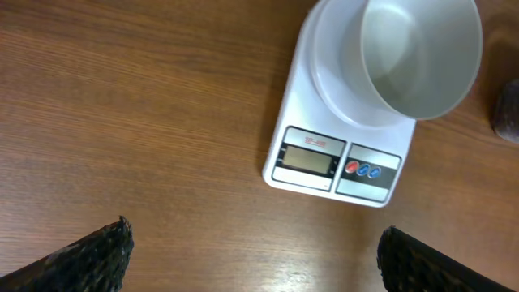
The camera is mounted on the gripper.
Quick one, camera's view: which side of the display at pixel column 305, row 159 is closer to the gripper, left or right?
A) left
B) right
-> A
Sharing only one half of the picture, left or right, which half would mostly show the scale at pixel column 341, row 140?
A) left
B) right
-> B
